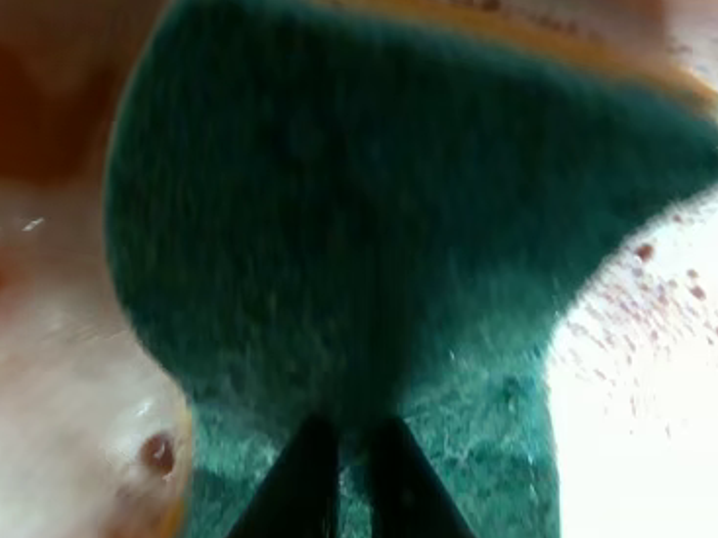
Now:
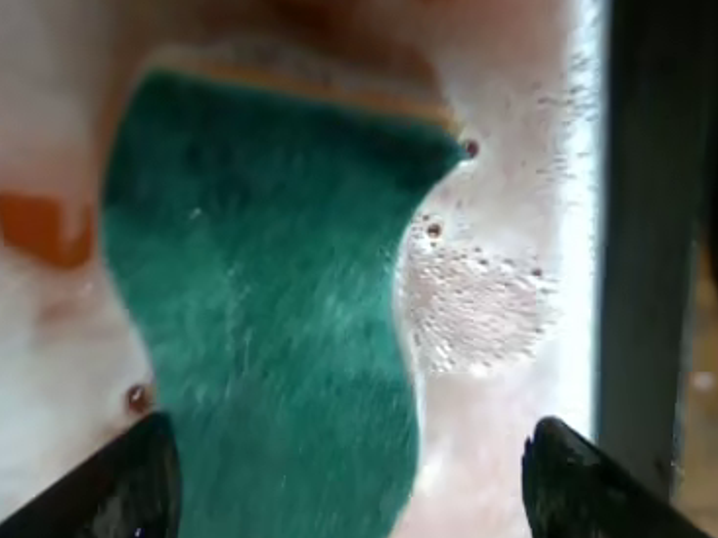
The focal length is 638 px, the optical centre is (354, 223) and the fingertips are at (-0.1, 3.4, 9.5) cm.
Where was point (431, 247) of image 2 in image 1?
[634, 274]
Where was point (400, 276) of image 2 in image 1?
[580, 314]
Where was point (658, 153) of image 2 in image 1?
out of view
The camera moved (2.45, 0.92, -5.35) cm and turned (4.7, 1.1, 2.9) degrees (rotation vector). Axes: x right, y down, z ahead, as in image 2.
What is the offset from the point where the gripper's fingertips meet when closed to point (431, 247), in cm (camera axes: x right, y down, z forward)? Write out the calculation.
Same point in image 1: (634, 274)
Lens distortion: small
With the camera's turn undone = (634, 274) rotated by (-4.7, -1.1, -2.9) degrees = (626, 312)
Disparity in x = 626 - 431 = 195 px
Pixels from centre = 626 - 354 = 272 px
Depth = (focal length * move right - pixels from centre * move ahead) / disparity = (638 * 2.45 - 272 * (-5.35)) / 195 = (1563.1 - (-1455.2)) / 195 = 3018.3 / 195 = 15.5 cm
Right of the camera = (x - centre x) * depth / focal length = (431 - 354) * 15.5 / 638 = 1.9 cm
Down from the camera = (y - centre y) * depth / focal length = (247 - 223) * 15.5 / 638 = 0.6 cm
Offset = (right, down, depth) - fingertips = (1.9, 0.6, 15.5) - (-0.1, 3.4, 9.5) = (2.0, -2.8, 6.0) cm
Between the fingers? no
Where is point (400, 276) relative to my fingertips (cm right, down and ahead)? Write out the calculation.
Same point in image 1: (580, 314)
Lens distortion: small
With the camera's turn undone = (580, 314) rotated by (-4.7, -1.1, -2.9) degrees = (575, 356)
Disparity in x = 575 - 400 = 175 px
Pixels from centre = 575 - 354 = 221 px
Depth = (focal length * move right - pixels from centre * move ahead) / disparity = (638 * 2.45 - 221 * (-5.35)) / 175 = (1563.1 - (-1182.35)) / 175 = 2745.45 / 175 = 15.7 cm
Right of the camera = (x - centre x) * depth / focal length = (400 - 354) * 15.7 / 638 = 1.1 cm
Down from the camera = (y - centre y) * depth / focal length = (276 - 223) * 15.7 / 638 = 1.3 cm
Offset = (right, down, depth) - fingertips = (1.1, 1.3, 15.7) - (-0.1, 3.4, 9.5) = (1.2, -2.1, 6.2) cm
Between the fingers? no
